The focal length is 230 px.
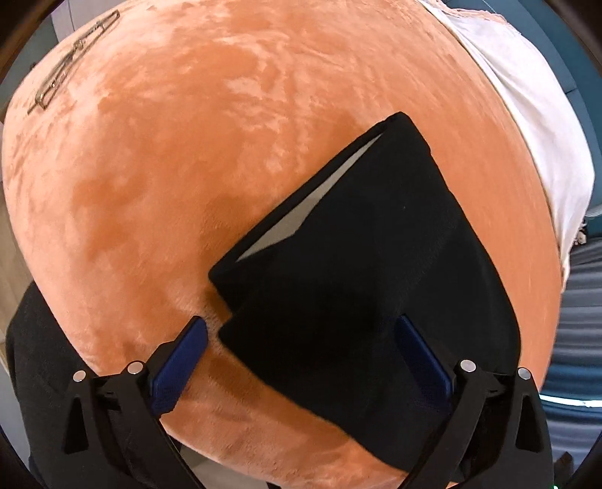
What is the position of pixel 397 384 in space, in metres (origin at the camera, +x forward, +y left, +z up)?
(0.127, -0.063, -0.089)

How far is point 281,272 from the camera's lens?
0.105 metres

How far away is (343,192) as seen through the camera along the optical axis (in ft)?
0.384

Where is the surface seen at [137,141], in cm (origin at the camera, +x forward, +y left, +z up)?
(9.3, 9.1, 6.1)

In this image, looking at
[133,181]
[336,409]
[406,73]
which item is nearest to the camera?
[133,181]

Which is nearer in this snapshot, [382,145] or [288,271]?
[288,271]

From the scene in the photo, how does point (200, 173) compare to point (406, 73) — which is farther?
point (406, 73)

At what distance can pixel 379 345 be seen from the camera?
0.397 feet

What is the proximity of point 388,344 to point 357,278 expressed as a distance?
0.047 meters

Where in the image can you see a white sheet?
(527,112)

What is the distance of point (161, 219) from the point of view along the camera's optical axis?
0.318 feet

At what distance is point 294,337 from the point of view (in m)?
0.106

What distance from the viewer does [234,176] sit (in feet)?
0.372

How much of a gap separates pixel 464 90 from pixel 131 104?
0.517 metres

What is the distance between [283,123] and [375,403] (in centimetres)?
18.9

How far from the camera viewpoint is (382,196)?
0.410ft

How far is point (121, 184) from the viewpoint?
0.291 feet

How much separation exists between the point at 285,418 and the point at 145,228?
13.1 cm

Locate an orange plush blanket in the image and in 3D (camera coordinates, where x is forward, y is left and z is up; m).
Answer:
(187, 187), at (0.103, 0.058, 0.032)
